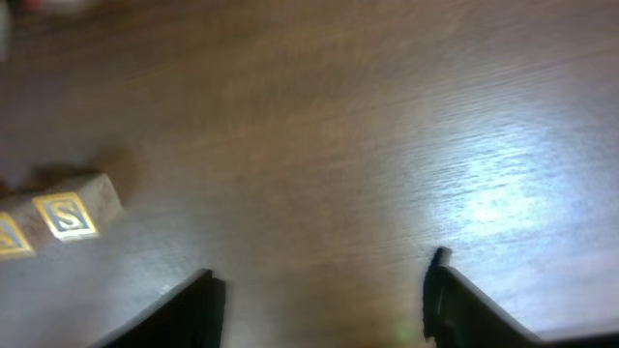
Which is nearer in depth, the surface at (328, 321) or the surface at (121, 186)?
A: the surface at (121, 186) B: the surface at (328, 321)
A
Compute the depth of the surface at (281, 305) in camera coordinates.
A: 0.414 metres B: 0.260 metres
B
Need to know the nearer one: the surface at (596, 101) or the surface at (563, 243).
A: the surface at (563, 243) B: the surface at (596, 101)
B
Who is nearer to the camera, the surface at (155, 43) or the surface at (484, 210)?
A: the surface at (155, 43) B: the surface at (484, 210)
A
How far is the surface at (563, 243) located from the surface at (484, 210)?
A: 0.149 metres B: 0.324 metres C: 0.031 metres D: 0.068 metres
D
